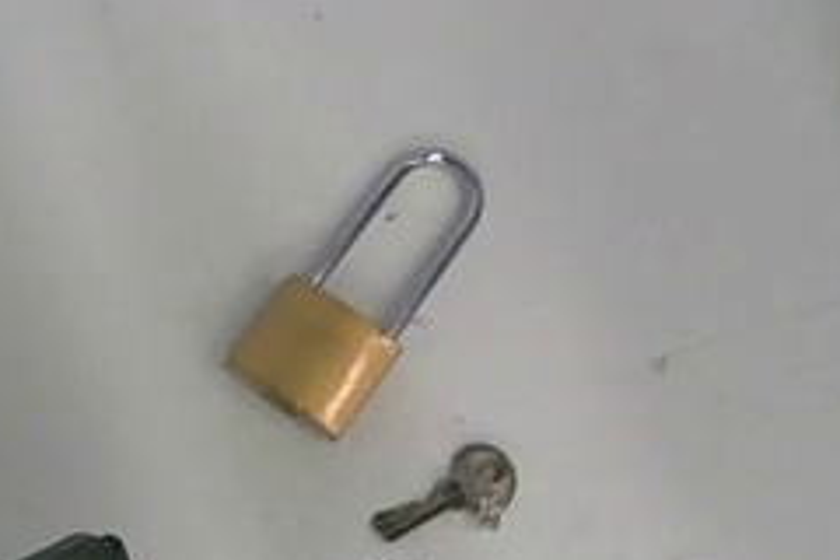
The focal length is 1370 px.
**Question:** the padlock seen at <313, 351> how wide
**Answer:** 27mm

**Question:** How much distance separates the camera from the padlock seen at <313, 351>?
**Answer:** 300mm

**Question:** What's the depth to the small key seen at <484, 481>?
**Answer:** 315mm

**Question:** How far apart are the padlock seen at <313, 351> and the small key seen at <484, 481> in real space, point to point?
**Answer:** 49mm

